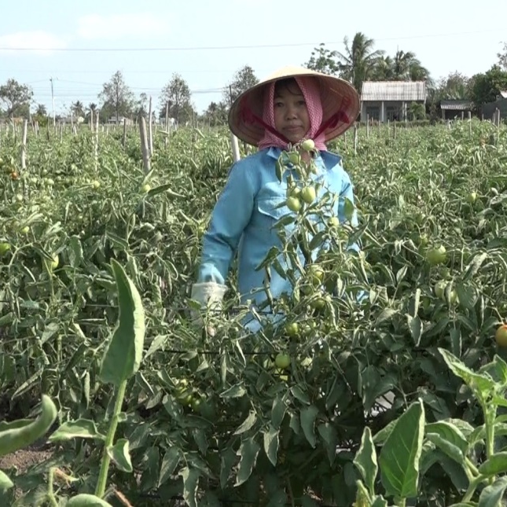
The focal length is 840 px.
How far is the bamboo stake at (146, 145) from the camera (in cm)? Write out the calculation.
Endpoints: (141, 116), (149, 172)
Physical size ≈ 33.9 cm
Apparent size = √((149 - 141)² + (172 - 116)²) = 57 px
Distance = focal length · physical size / apparent size = 840 · 33.9 / 57 = 499.6 cm
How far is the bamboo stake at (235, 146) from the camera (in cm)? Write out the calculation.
Endpoints: (233, 134), (237, 162)
Physical size ≈ 17.8 cm
Apparent size = √((237 - 233)² + (162 - 134)²) = 28 px
Distance = focal length · physical size / apparent size = 840 · 17.8 / 28 = 534.0 cm
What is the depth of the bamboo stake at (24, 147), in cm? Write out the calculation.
Endpoints: (24, 120), (22, 170)
Physical size ≈ 33.4 cm
Apparent size = √((24 - 22)² + (170 - 120)²) = 50 px
Distance = focal length · physical size / apparent size = 840 · 33.4 / 50 = 561.1 cm
